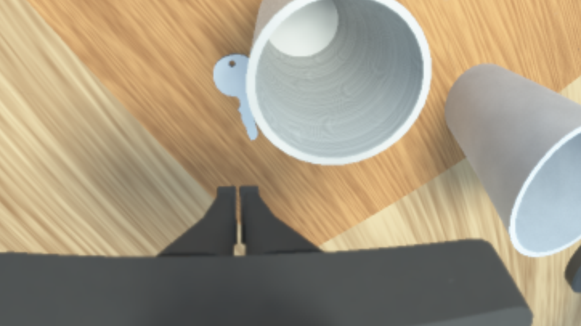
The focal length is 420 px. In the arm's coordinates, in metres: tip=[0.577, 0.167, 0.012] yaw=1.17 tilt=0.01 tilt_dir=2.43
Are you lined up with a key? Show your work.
Key: at (236, 85)
Going straight down, the gripper lands at: (234, 87)
Gap right in the image ~ 0.002 m
Gap up in the image ~ 0.001 m
Image right, in the arm's axes = (cos(yaw), sin(yaw)) = (cos(1.17), sin(1.17)) = (0.390, 0.921)
Image up, in the arm's axes = (-sin(yaw), cos(yaw)) = (-0.921, 0.390)
Move = gap right * image right + gap up * image up = 0.002 * (0.390, 0.921) + 0.001 * (-0.921, 0.390) = (0.000, 0.002) m
New position = tip + move = (0.577, 0.167) + (0.000, 0.002) = (0.577, 0.169) m
Distance to move = sqrt(0.000**2 + 0.002**2) = 0.002 m
Lined up (within 0.02 m)? 0.002 < 0.02, so yes
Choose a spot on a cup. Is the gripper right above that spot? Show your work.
Cup: at (336, 71)
Going straight down, the gripper lands at: (234, 87)
Gap right in the image ~ 0.051 m
Gap up in the image ~ 0.020 m
Image right, in the arm's axes = (cos(yaw), sin(yaw)) = (cos(1.17), sin(1.17)) = (0.390, 0.921)
Image up, in the arm's axes = (-sin(yaw), cos(yaw)) = (-0.921, 0.390)
Move = gap right * image right + gap up * image up = 0.051 * (0.390, 0.921) + 0.020 * (-0.921, 0.390) = (0.001, 0.055) m
New position = tip + move = (0.577, 0.167) + (0.001, 0.055) = (0.578, 0.222) m
Distance to move = sqrt(0.001**2 + 0.055**2) = 0.055 m
Lined up (within 0.02 m)? 0.055 >= 0.02, so no
